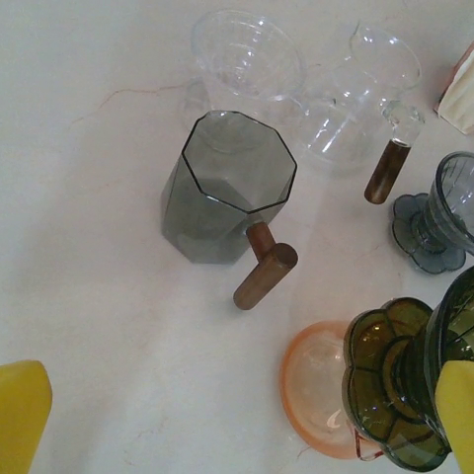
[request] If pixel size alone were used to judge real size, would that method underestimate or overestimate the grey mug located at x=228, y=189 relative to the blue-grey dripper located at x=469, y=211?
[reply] overestimate
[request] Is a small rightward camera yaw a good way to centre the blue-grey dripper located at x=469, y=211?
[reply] yes
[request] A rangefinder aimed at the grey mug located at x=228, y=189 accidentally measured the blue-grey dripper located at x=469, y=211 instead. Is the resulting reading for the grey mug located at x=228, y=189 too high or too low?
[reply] too high
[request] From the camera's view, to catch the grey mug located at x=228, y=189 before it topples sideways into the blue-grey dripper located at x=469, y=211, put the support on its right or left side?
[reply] right
